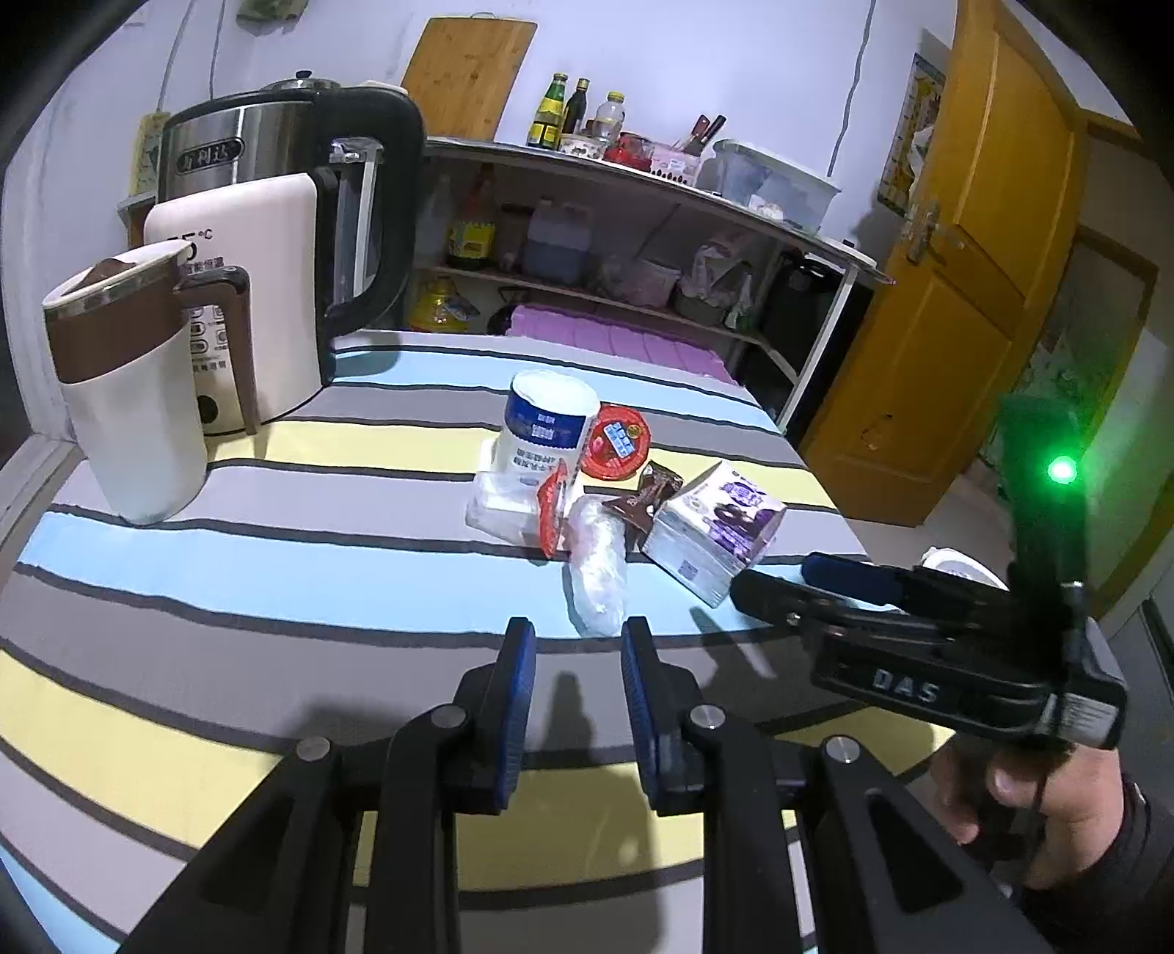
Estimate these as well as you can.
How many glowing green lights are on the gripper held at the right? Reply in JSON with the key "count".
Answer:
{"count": 1}
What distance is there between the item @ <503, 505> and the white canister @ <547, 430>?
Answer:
4.9 cm
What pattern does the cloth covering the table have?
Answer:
It has wide stripes of blue, grey and yellow separated by dark lines.
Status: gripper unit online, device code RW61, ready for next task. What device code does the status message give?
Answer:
RW61
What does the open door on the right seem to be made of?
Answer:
The door seems to be made of wood.
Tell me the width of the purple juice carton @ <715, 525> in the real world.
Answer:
5.2 cm
